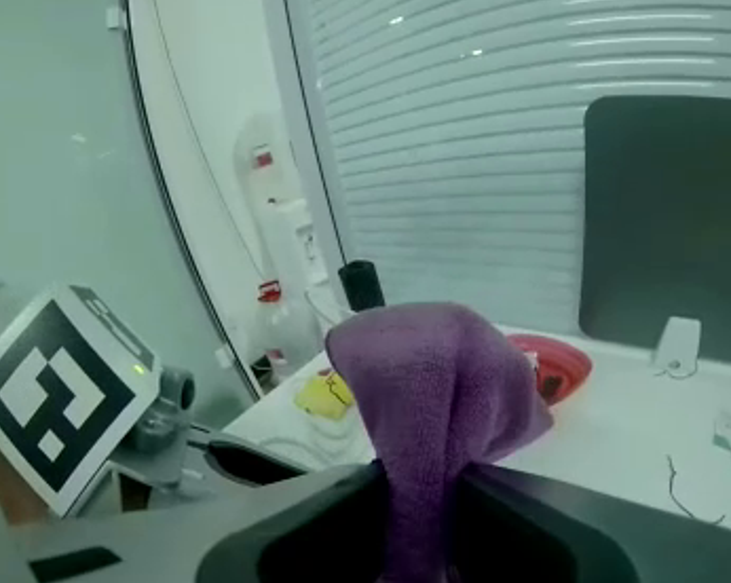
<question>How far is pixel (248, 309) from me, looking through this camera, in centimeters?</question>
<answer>160.5 centimeters</answer>
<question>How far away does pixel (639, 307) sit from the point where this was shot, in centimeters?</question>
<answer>23.8 centimeters</answer>
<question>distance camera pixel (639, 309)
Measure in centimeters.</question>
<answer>23.9 centimeters</answer>
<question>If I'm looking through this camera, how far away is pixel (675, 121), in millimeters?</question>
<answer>160 millimeters</answer>
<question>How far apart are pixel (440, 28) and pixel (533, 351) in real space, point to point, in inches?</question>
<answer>14.9 inches</answer>
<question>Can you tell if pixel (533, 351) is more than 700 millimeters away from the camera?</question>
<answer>no</answer>
